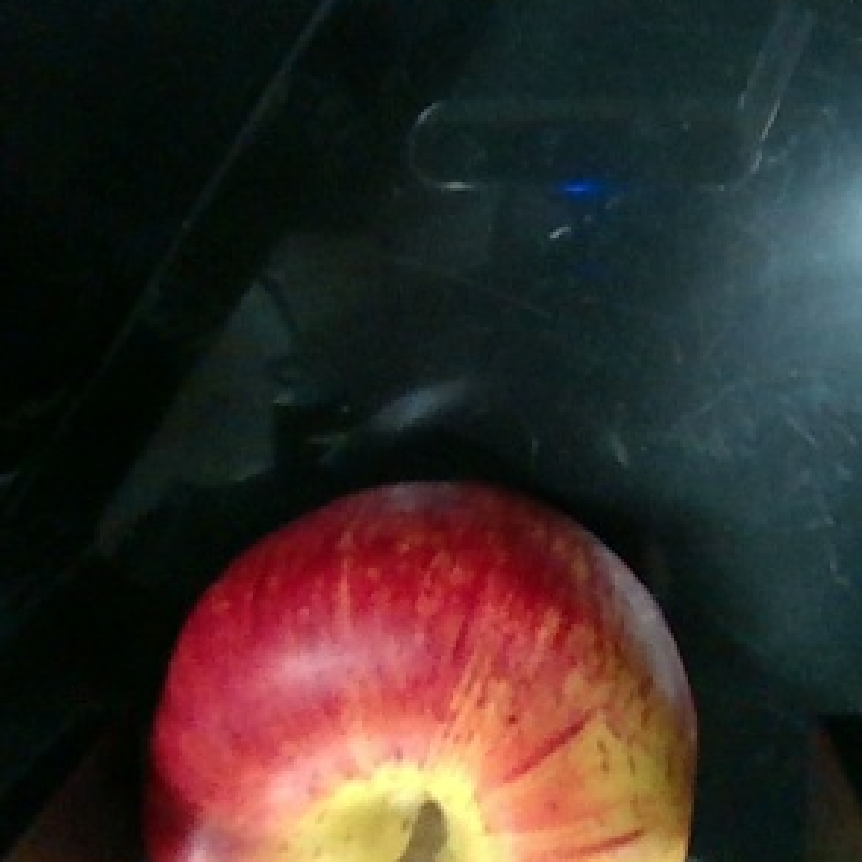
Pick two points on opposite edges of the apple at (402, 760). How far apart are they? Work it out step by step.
True size ~ 6.6 cm
Edge pixels: (151, 760), (692, 760)
Size in the image = 692 - 151 = 541 px
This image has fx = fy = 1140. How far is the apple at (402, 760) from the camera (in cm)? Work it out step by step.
Distance = focal length * true size / size in the image = 1140 * 6.6 / 541 = 13.9 cm
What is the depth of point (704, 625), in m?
0.20
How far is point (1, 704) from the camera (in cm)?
20.5
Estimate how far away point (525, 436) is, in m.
0.19
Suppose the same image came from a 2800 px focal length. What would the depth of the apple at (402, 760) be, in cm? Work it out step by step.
Distance = focal length * true size / size in the image = 2800 * 6.6 / 541 = 34.2 cm
